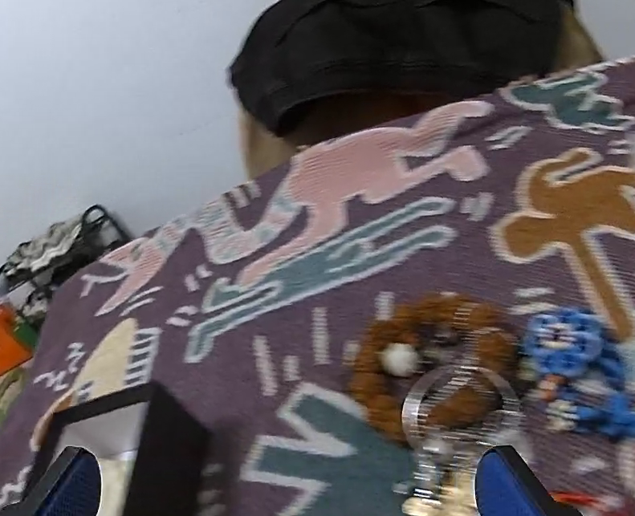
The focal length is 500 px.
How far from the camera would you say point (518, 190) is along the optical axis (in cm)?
34.8

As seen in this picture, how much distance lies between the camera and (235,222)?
1.655ft

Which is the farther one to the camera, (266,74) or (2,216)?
(2,216)

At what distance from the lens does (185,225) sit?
1.746ft

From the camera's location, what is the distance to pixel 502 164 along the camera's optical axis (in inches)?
15.05

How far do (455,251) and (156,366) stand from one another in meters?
0.251

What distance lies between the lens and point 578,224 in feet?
0.967

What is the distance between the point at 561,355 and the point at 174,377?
10.83 inches

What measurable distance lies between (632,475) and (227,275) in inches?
14.11

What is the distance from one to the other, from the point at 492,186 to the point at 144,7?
1519 millimetres

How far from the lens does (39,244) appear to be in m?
1.771

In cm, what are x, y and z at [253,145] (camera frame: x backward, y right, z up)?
(-67.7, -8.8, 15.8)

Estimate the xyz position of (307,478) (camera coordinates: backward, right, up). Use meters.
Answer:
(-0.244, -0.004, -0.116)

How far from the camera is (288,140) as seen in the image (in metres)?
0.648

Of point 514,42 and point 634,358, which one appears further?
point 514,42

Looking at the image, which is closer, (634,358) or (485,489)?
(485,489)

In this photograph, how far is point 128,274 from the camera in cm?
53.5
